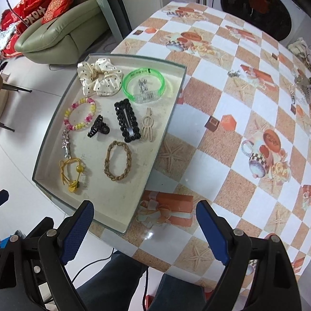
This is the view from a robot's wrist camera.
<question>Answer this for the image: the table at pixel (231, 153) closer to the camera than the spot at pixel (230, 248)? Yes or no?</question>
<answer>No.</answer>
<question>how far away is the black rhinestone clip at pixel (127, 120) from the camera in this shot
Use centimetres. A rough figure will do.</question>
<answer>23</answer>
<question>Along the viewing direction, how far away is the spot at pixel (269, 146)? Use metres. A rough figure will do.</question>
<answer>0.22</answer>
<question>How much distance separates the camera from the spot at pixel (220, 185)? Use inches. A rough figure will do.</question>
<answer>9</answer>
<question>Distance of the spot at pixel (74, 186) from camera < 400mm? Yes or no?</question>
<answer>Yes.</answer>
